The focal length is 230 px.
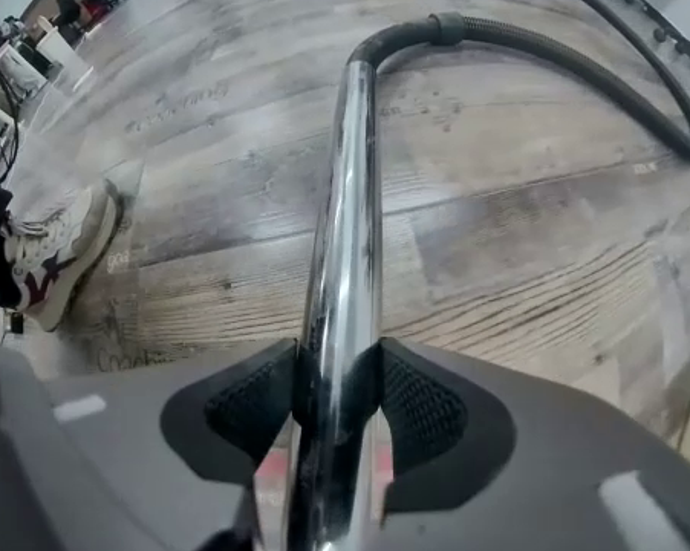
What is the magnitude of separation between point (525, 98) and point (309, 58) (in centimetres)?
31.2

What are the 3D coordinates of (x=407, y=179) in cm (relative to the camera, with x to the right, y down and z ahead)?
(6.1, -9.0, 20.4)

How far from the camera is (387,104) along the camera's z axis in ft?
0.713

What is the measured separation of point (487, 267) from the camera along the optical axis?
0.610 feet

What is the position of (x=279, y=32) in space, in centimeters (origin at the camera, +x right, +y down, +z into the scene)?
(-12.3, -43.7, 27.2)

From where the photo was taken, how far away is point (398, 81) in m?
0.221

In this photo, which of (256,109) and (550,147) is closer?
(550,147)

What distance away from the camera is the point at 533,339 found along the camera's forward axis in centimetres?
17.3

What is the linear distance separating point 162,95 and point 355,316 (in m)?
0.539

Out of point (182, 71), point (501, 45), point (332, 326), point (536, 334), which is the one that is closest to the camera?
point (332, 326)

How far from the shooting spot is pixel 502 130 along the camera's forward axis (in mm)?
197

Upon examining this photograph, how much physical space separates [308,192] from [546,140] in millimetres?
286

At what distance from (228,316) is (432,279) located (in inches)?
7.40

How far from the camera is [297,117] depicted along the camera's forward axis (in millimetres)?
231

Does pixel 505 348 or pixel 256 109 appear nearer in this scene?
pixel 505 348

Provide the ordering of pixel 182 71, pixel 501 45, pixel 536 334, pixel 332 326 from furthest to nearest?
1. pixel 182 71
2. pixel 501 45
3. pixel 536 334
4. pixel 332 326

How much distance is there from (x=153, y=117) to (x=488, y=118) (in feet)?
1.769

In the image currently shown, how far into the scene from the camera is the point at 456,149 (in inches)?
7.93

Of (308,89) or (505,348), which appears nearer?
(505,348)

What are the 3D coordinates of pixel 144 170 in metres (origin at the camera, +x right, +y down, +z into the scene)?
(-0.314, -0.148, 0.265)

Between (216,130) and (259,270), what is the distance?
21.7cm

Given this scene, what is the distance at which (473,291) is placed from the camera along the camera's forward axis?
0.185 m

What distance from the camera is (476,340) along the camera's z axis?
18.0 centimetres
